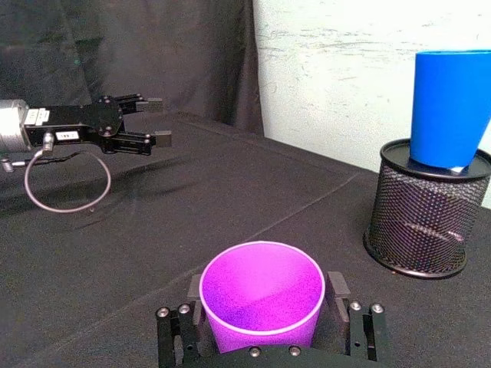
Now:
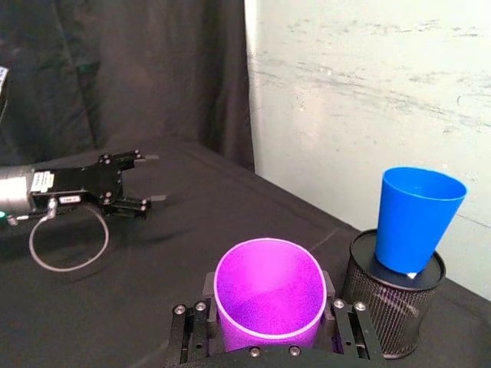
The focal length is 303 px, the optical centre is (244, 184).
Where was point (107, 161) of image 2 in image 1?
[107, 101]
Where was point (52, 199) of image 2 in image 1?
[48, 134]
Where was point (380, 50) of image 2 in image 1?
[388, 0]
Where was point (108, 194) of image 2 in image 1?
[108, 128]
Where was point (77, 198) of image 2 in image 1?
[75, 135]
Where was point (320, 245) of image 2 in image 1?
[340, 188]
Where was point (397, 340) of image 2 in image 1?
[441, 251]
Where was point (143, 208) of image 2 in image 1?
[146, 141]
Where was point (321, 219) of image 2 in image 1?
[338, 167]
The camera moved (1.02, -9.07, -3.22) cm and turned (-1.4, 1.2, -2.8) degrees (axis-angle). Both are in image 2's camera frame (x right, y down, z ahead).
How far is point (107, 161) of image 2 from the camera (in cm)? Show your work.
Same point in image 1: (107, 101)
Lens distortion: small
With the camera's turn undone = (107, 101) rotated by (1.4, -1.2, 2.8) degrees = (103, 85)
Disparity in y = 85 - 161 = -76 px
Pixels from centre = 85 - 184 = -99 px
Depth = (focal length * move down - pixels from centre * move ahead) / disparity = (303 * (-9.07) - (-99) * (-3.22)) / (-76) = (-2748.21 - 318.78) / (-76) = -3066.99 / (-76) = 40.4 cm
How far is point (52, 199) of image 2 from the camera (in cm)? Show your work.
Same point in image 1: (48, 134)
Lens distortion: small
With the camera's turn undone = (48, 134) rotated by (1.4, -1.2, 2.8) degrees = (41, 116)
Disparity in y = 116 - 199 = -83 px
Pixels from centre = 116 - 184 = -68 px
Depth = (focal length * move down - pixels from centre * move ahead) / disparity = (303 * (-9.07) - (-68) * (-3.22)) / (-83) = (-2748.21 - 218.96) / (-83) = -2967.17 / (-83) = 35.7 cm
